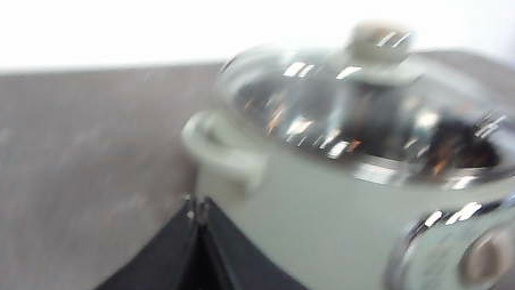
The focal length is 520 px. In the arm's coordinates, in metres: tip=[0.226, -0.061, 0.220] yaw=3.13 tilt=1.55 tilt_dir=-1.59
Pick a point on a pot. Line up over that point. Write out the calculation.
Pot: pixel (364, 161)
Going straight down, the gripper lands: below the image
Error right in the image ≈ 0.107 m
Error up in the image ≈ 0.179 m
Image right, in the arm's axes = (cos(yaw), sin(yaw)) = (cos(3.13), sin(3.13)) = (-1.000, 0.012)
Image up, in the arm's axes = (-sin(yaw), cos(yaw)) = (-0.012, -1.000)
Move = error right · image right + error up · image up = 0.107 · (-1.000, 0.012) + 0.179 · (-0.012, -1.000) = (-0.109, -0.178) m
Goal = tip + move = (0.226, -0.061) + (-0.109, -0.178) = (0.117, -0.239) m
Length of the move = √((-0.109)² + (-0.178)²) = 0.209 m
Lined up to begin with (within 0.02 m)? 0.209 ≥ 0.02, so no
